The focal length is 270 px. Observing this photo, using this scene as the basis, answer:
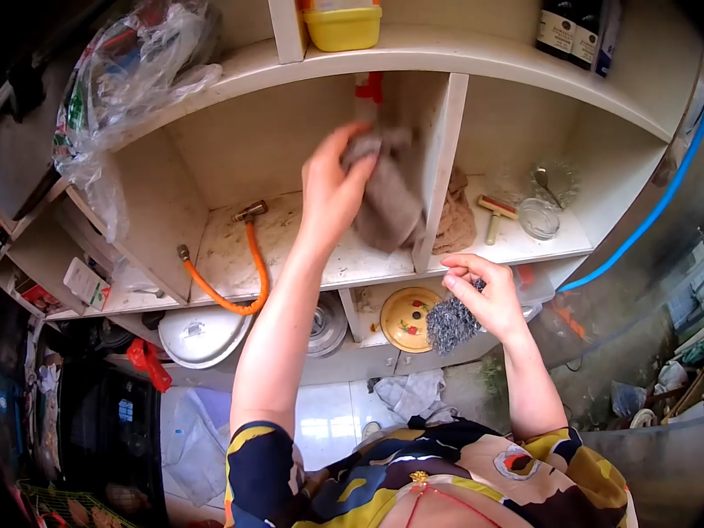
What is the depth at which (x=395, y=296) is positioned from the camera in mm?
831

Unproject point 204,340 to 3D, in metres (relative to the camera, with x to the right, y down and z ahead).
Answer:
(-0.358, 0.180, 0.563)

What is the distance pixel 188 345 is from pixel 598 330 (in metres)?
2.108

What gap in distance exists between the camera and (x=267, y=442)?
228 millimetres

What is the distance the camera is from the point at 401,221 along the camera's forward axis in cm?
33.7

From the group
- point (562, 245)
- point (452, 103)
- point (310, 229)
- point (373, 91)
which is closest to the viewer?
point (452, 103)

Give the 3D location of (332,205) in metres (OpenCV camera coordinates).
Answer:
(-0.020, -0.059, 0.266)

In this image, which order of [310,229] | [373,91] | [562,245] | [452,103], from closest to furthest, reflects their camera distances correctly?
[452,103]
[310,229]
[373,91]
[562,245]

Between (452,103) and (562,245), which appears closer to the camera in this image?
(452,103)

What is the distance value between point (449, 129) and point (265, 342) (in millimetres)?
289

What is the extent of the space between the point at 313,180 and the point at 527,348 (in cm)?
31.3

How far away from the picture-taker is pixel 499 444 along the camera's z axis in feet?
0.765

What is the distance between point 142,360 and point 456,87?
97.3 centimetres

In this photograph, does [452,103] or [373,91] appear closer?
[452,103]

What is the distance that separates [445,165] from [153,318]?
2.594ft

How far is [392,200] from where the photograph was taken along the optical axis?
319mm

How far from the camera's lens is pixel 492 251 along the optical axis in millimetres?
480

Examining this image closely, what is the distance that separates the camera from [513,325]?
0.271 m

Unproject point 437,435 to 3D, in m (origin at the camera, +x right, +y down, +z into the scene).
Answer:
(0.126, 0.254, 0.329)

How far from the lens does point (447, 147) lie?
0.251m

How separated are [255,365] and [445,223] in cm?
39.2

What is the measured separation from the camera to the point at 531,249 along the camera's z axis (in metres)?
0.480
